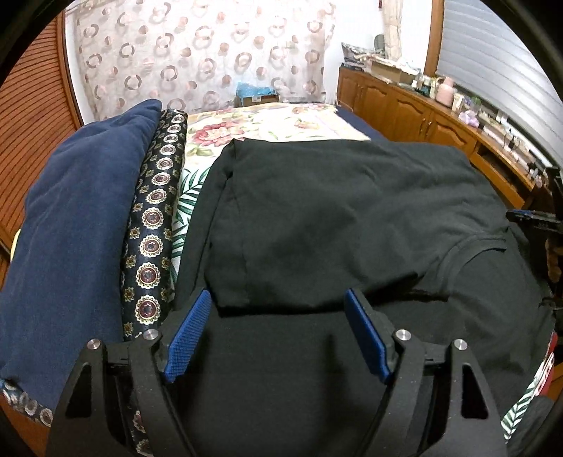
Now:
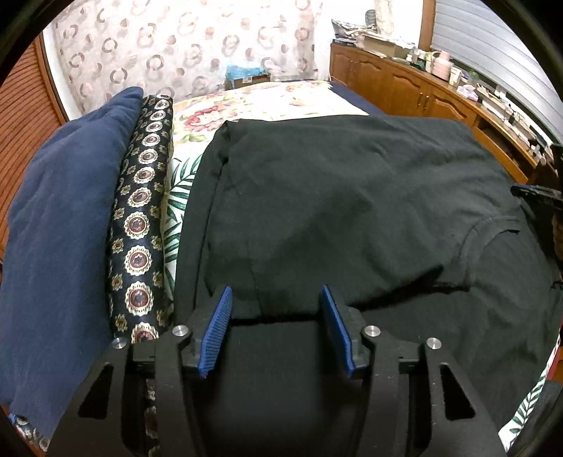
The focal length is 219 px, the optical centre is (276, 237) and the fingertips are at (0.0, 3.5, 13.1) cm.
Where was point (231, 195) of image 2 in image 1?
[232, 204]
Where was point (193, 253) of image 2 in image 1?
[196, 249]
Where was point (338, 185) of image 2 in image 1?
[326, 202]
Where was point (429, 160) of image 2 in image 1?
[417, 182]
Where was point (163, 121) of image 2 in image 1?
[179, 134]
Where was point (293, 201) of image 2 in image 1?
[285, 213]
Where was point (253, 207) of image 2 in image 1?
[250, 216]
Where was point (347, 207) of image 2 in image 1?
[332, 221]
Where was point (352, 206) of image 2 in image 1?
[337, 220]
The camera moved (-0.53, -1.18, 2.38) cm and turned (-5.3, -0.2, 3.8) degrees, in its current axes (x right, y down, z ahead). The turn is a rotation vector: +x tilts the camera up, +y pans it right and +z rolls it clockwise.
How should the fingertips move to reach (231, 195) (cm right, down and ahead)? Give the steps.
Same point in image 1: (232, 204)
Lens distortion: small
Corrected for the turn = (232, 204) rotated by (5.3, 0.2, -3.8) degrees = (229, 186)
Shift in y = 186 - 195 = -9 px, too small to triangulate
Estimated depth ≈ 15.5 cm
Right of the camera = (x - centre x) · depth / focal length = (231 - 276) · 15.5 / 219 = -3.2 cm
Down from the camera = (y - centre y) · depth / focal length = (195 - 237) · 15.5 / 219 = -3.0 cm
From the fingertips = (right, down, depth) - fingertips = (-3.2, -3.0, 15.5) - (0.0, 3.5, 13.1) = (-3.2, -6.5, 2.4) cm
Between the fingers? no
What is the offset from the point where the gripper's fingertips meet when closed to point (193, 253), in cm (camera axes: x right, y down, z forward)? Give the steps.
Same point in image 1: (196, 249)
Lens distortion: small
Corrected for the turn = (196, 249) rotated by (5.3, 0.2, -3.8) degrees = (197, 234)
Shift in y = 234 - 253 = -19 px
Pixels from centre = 234 - 237 = -3 px
Depth = (focal length · move down - pixels from centre · move ahead) / shift = (219 · (-1.18) - (-3) · 2.38) / (-19) = (-258.42 - (-7.14)) / (-19) = -251.28 / (-19) = 13.2 cm
Right of the camera ≈ -5.3 cm
Down from the camera ≈ 1.0 cm
From the fingertips = (right, down, depth) - fingertips = (-5.3, 1.0, 13.2) - (0.0, 3.5, 13.1) = (-5.3, -2.5, 0.1) cm
Between the fingers? no
